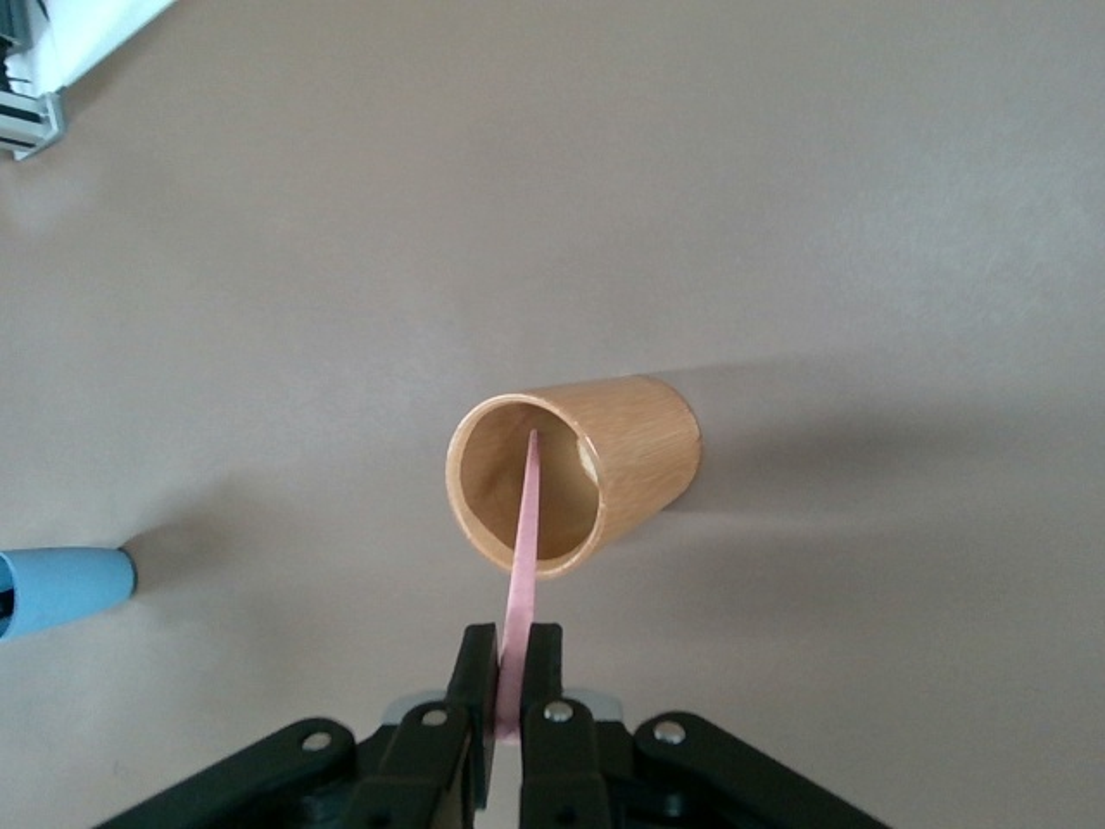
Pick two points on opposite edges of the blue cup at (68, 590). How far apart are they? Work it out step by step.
Physical size ≈ 6.9 cm
Endpoints: (68, 548), (68, 622)
Size in the image = 622 - 548 = 74 px
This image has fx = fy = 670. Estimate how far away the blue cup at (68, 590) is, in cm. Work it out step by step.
Depth = focal length * physical size / size in the image = 670 * 6.9 / 74 = 62.5 cm
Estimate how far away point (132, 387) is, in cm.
63.4
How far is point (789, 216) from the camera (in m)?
0.340
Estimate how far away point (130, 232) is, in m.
0.605
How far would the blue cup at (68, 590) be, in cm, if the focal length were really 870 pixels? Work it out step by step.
Depth = focal length * physical size / size in the image = 870 * 6.9 / 74 = 81.1 cm
